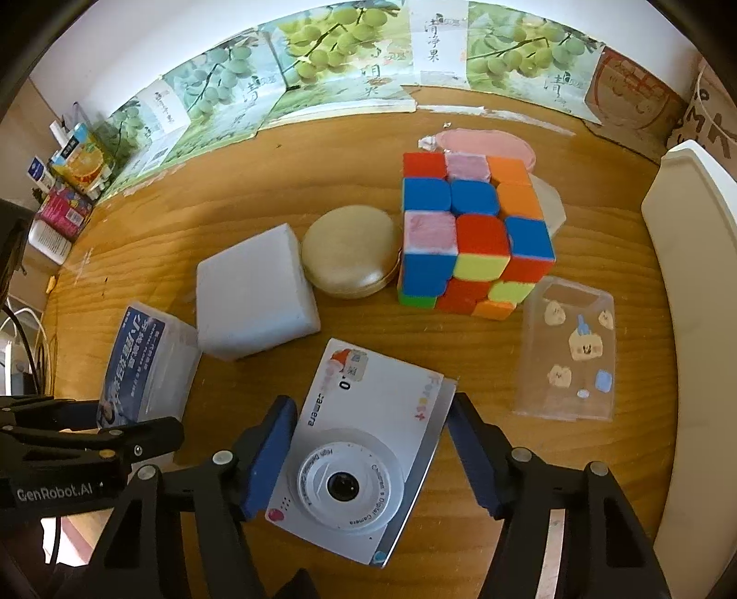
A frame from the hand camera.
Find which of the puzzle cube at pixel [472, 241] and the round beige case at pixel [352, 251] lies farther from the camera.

The round beige case.

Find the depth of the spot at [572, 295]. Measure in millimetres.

102 millimeters.

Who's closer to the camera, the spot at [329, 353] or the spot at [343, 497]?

The spot at [343, 497].

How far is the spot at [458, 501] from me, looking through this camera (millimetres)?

108 millimeters.

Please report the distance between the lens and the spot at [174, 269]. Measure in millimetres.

171 millimeters.

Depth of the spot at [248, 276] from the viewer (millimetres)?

120 millimeters.

